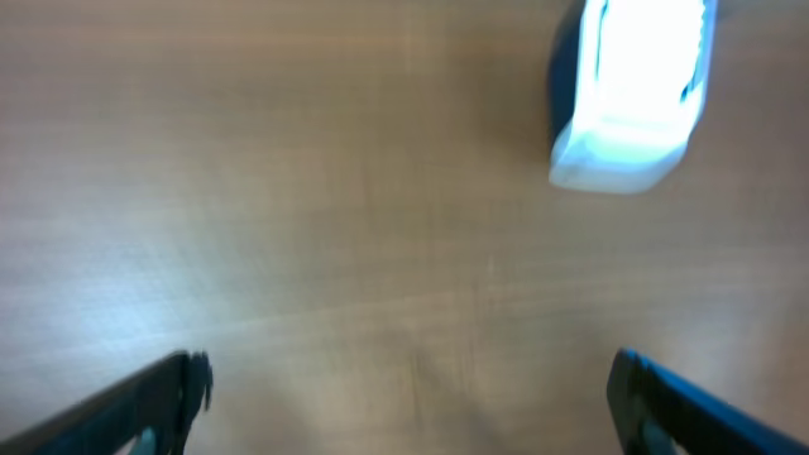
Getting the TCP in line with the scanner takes 0.149 meters right and 0.032 meters up.
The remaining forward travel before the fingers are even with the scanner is 0.213 meters.
